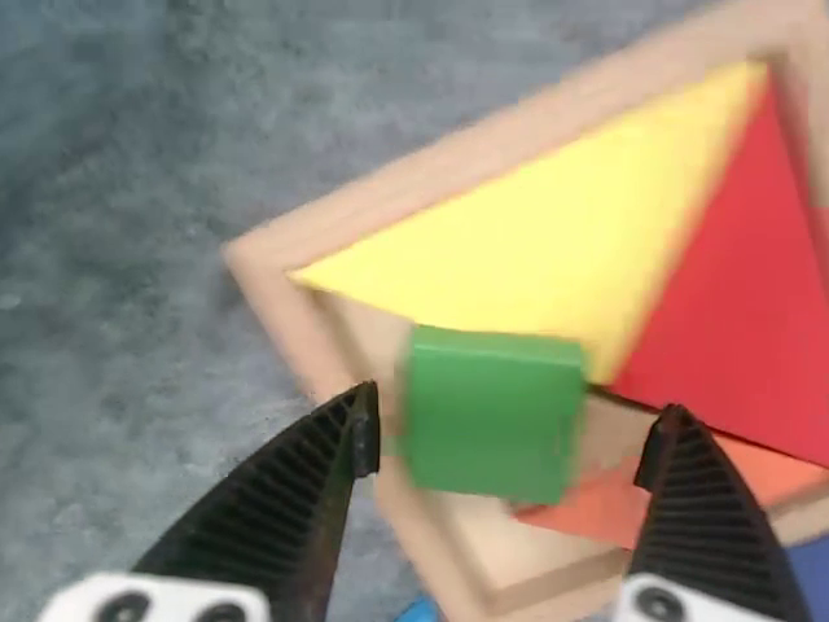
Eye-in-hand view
the square wooden tray at (428, 169) depth value (centimeters) = 11.2
the red triangle at (738, 298) depth value (centimeters) = 12.2
the yellow triangle at (557, 261) depth value (centimeters) = 11.8
the green square at (492, 412) depth value (centimeters) = 12.1
grip width for the green square at (492, 412) (centimeters) = 3.6
